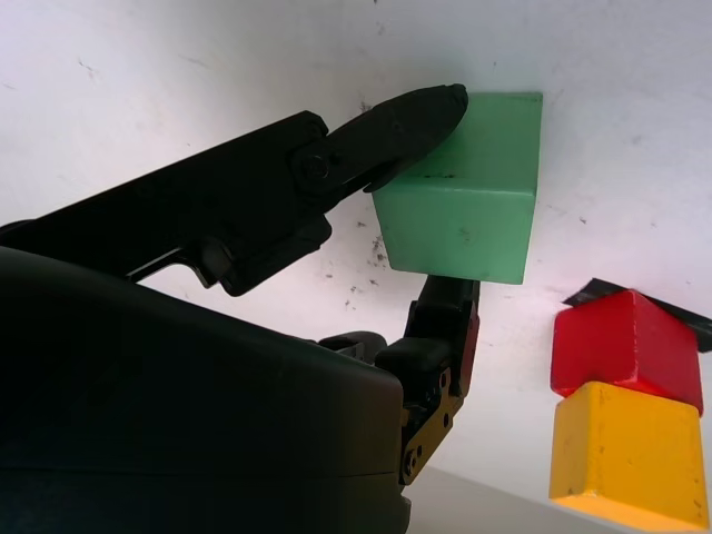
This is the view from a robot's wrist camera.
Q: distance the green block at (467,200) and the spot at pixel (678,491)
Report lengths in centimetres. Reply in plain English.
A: The distance is about 15.3 cm.
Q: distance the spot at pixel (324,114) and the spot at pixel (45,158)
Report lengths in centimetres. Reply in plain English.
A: The distance is about 19.9 cm.
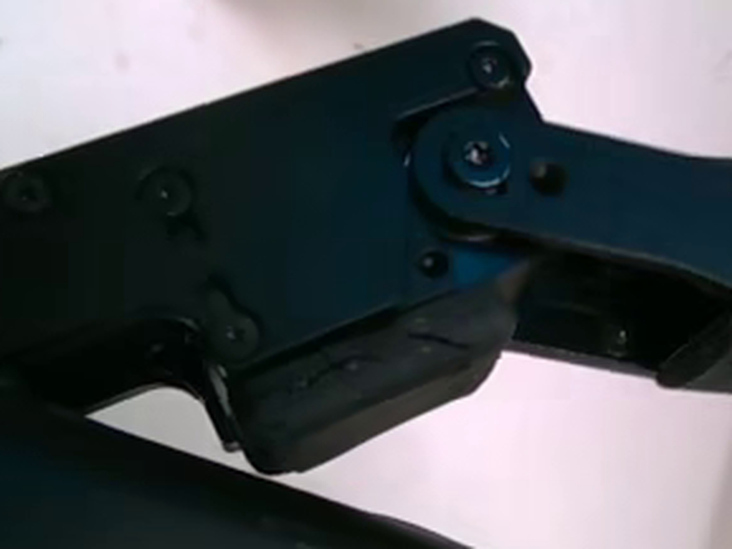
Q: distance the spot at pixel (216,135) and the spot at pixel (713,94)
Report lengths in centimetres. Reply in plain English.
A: The distance is about 60.9 cm.
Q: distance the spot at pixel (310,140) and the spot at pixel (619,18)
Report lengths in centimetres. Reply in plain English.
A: The distance is about 44.4 cm.
